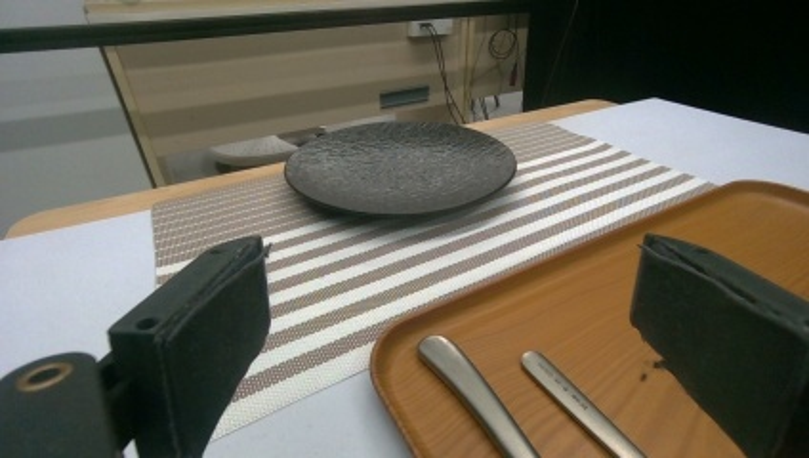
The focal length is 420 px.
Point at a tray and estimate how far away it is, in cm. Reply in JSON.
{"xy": [552, 310], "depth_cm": 23.4}
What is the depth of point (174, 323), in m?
0.06
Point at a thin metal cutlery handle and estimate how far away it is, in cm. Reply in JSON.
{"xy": [552, 378], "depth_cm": 19.2}
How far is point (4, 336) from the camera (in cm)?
22.9
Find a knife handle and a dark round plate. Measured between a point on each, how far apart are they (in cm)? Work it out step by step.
Knife handle: at (445, 357), depth: about 19.9 cm
Dark round plate: at (386, 168), depth: about 39.1 cm
Gap in the image plane: about 12.4 cm
Depth gap = 39.1 - 19.9 = 19.2 cm
Straight-line distance = sqrt(gap in the image plane^2 + depth gap^2) = sqrt(12.4^2 + 19.2^2) = 22.9 cm
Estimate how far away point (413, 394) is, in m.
0.19
